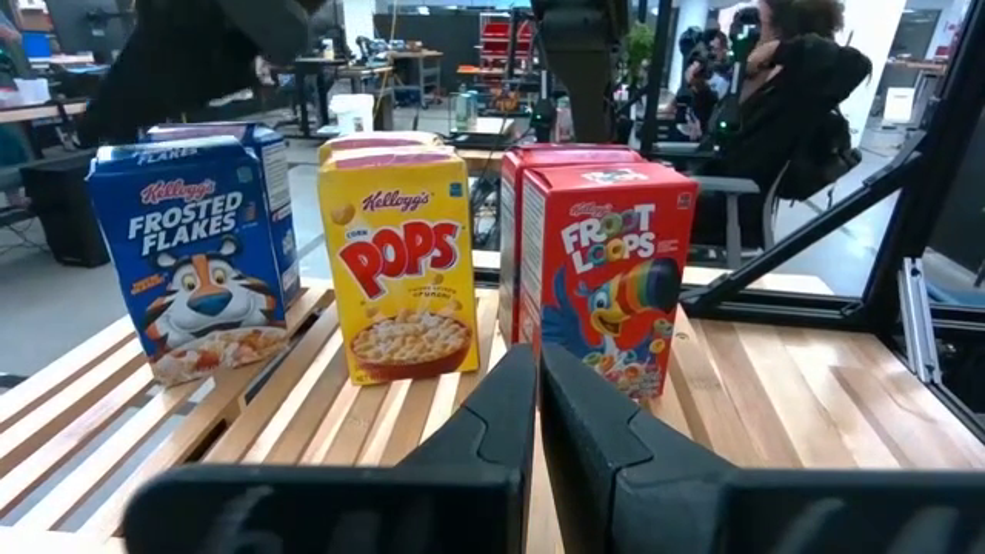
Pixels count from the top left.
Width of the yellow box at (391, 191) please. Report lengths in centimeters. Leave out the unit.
7.1

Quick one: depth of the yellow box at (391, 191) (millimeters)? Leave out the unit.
247

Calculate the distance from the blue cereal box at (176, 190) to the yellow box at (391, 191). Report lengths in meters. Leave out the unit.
0.108

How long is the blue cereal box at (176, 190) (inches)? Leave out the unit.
5.1

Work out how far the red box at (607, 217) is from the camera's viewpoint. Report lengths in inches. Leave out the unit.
8.8

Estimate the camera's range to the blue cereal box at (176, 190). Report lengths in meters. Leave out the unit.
0.247

